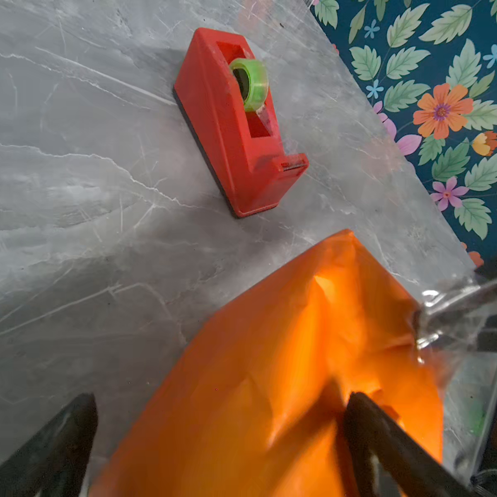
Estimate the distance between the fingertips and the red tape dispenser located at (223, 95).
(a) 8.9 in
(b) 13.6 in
(a)
